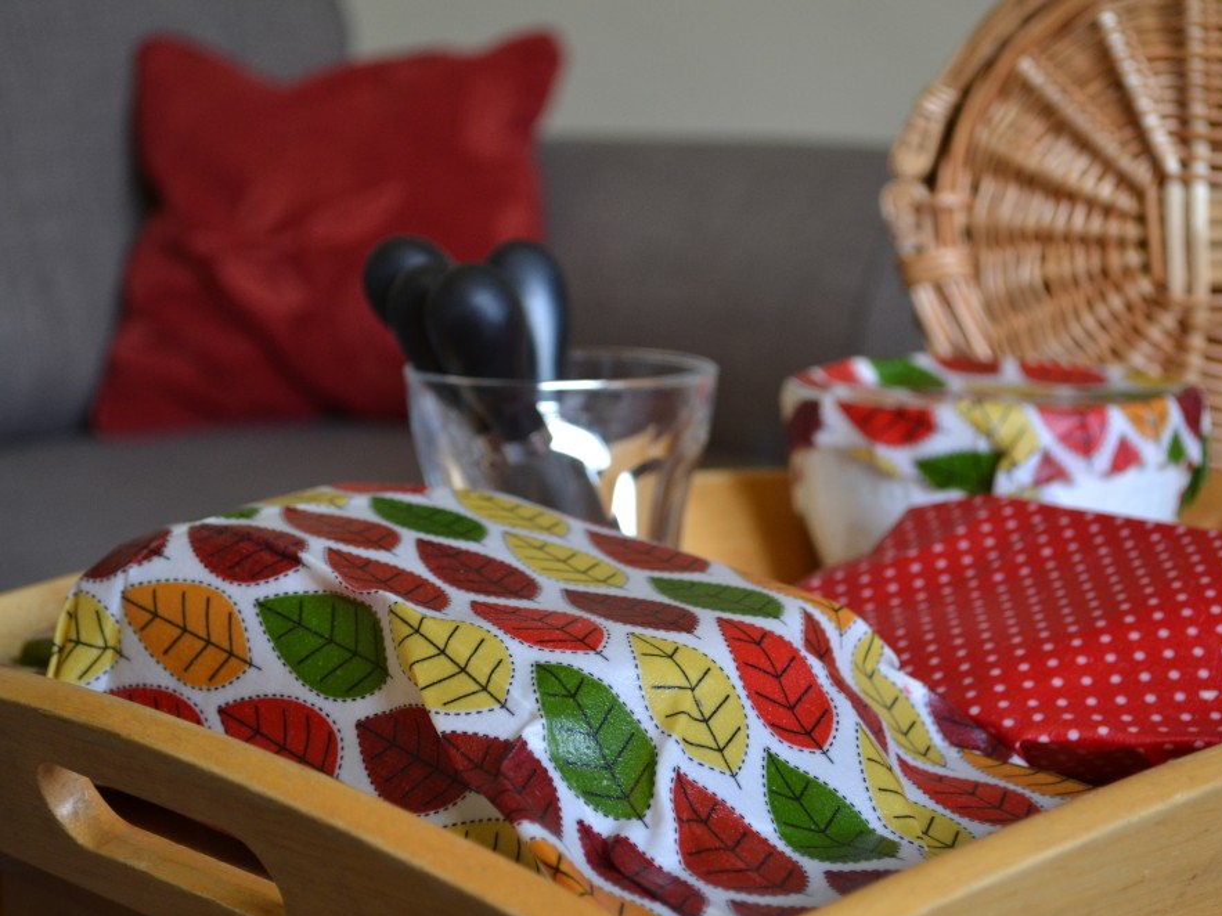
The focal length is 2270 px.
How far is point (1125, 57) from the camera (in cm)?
77.0
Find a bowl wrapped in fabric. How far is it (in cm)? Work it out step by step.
Position in the image: (981, 440)
Edges: (790, 444), (1206, 436)
Apparent span = sqrt((1206 - 790)^2 + (444 - 436)^2) = 416 px
True span: about 13.0 cm
Distance from the camera = focal length * true span / apparent span = 2270 * 13.0 / 416 = 70.9 cm
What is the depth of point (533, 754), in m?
0.503
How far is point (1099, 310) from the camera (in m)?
0.811
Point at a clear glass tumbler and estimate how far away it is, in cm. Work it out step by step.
Position in the image: (573, 436)
Edges: (413, 431), (706, 439)
Apparent span = sqrt((706 - 413)^2 + (439 - 431)^2) = 293 px
True span: about 8.8 cm
Distance from the camera = focal length * true span / apparent span = 2270 * 8.8 / 293 = 68.2 cm
